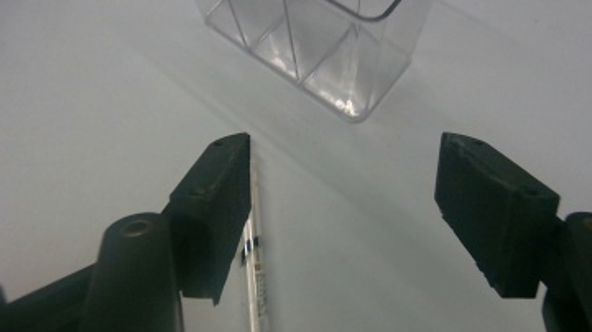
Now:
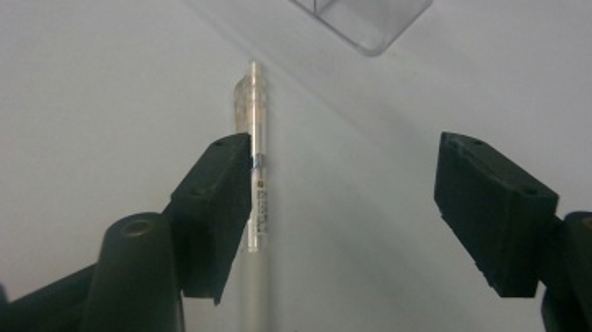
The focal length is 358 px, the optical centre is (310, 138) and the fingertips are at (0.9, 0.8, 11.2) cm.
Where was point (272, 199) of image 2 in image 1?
[269, 279]
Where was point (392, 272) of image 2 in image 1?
out of view
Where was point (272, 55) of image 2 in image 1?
[259, 127]
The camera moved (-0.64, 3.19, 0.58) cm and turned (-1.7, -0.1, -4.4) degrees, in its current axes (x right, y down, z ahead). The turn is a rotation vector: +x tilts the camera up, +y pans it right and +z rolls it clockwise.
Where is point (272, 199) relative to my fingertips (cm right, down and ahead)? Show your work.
Match in image 1: (269, 279)
Lens distortion: small
Corrected for the turn = (269, 279) rotated by (1.7, 0.1, 4.4) degrees = (260, 263)
Parallax in y = 263 - 199 = 64 px
Pixels from centre = 263 - 138 = 125 px
Depth = (focal length * move down - pixels from centre * move ahead) / parallax = (358 * 3.19 - 125 * 0.58) / 64 = (1142.02 - 72.5) / 64 = 1069.52 / 64 = 16.7 cm
Right of the camera = (x - centre x) * depth / focal length = (272 - 310) * 16.7 / 358 = -1.8 cm
Down from the camera = (y - centre y) * depth / focal length = (199 - 138) * 16.7 / 358 = 2.8 cm
From the fingertips = (right, down, depth) - fingertips = (-1.8, 2.8, 16.7) - (0.9, 0.8, 11.2) = (-2.7, 2.0, 5.5) cm
Would closing now pinch that exact spot? no
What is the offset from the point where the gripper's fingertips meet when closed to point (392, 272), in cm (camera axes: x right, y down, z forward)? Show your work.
Match in image 1: out of view, so can't triangulate
Depth: about 15.4 cm
Right of the camera = (x - centre x) * depth / focal length = (392 - 310) * 15.4 / 358 = 3.5 cm
Down from the camera = (y - centre y) * depth / focal length = (272 - 138) * 15.4 / 358 = 5.8 cm
From the fingertips = (right, down, depth) - fingertips = (3.5, 5.8, 15.4) - (0.9, 0.8, 11.2) = (2.6, 5.0, 4.2) cm
Would closing now pinch that exact spot? no
